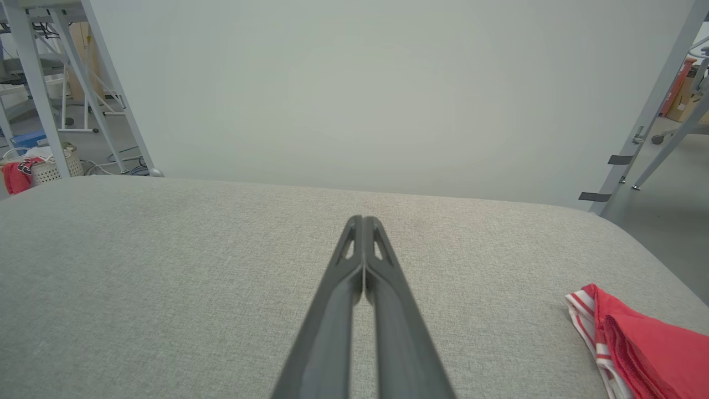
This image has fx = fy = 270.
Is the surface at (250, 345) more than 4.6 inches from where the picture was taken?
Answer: Yes.
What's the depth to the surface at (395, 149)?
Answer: 24.9 inches.
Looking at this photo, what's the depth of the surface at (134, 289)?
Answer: 10.7 inches.
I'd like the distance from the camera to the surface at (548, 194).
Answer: 24.4 inches.
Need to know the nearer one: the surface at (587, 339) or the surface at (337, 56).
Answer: The surface at (587, 339).
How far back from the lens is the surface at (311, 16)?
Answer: 20.5 inches.
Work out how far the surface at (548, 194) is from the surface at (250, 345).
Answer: 26.8 inches.
